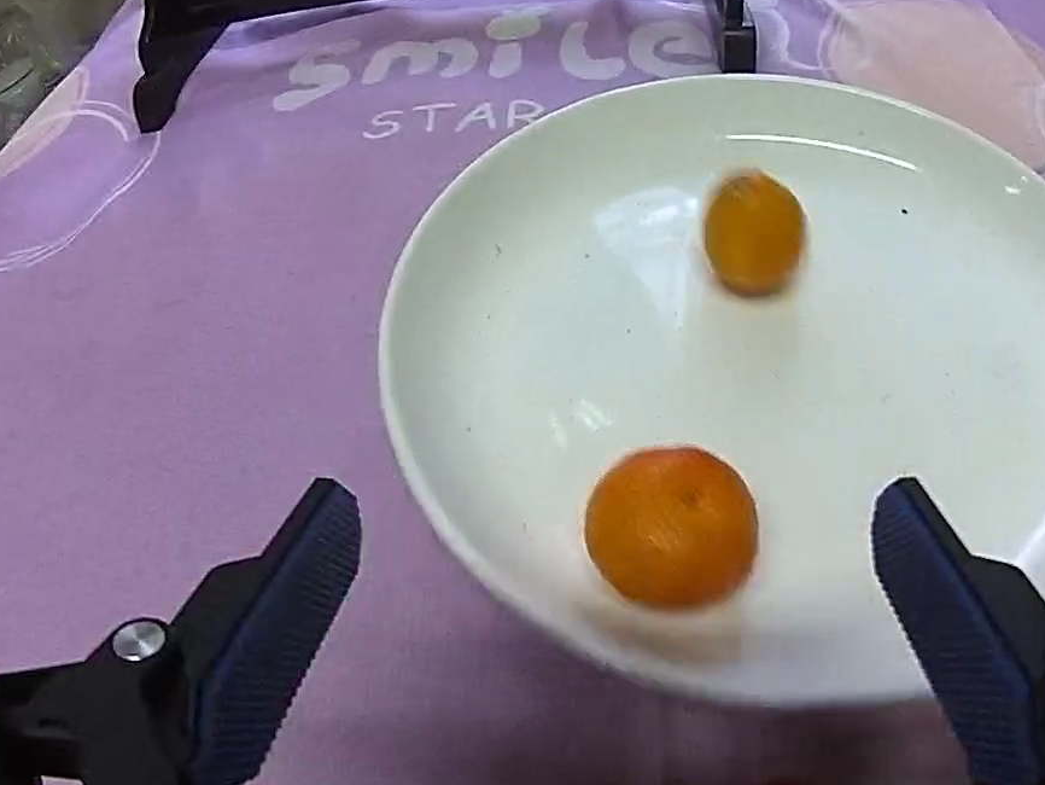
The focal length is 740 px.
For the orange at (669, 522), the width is 4.3 cm.
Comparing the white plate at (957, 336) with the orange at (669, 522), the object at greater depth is the white plate.
